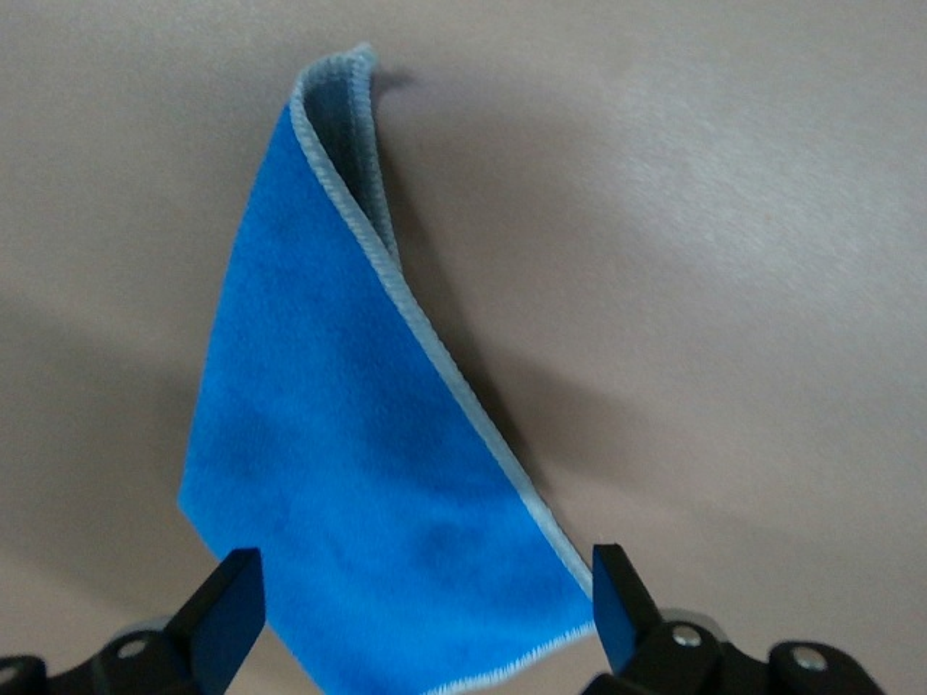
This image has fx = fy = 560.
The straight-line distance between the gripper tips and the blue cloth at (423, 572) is 4.4cm.
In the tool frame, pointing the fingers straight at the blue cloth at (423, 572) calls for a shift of 0.5cm left and 2.5cm down.
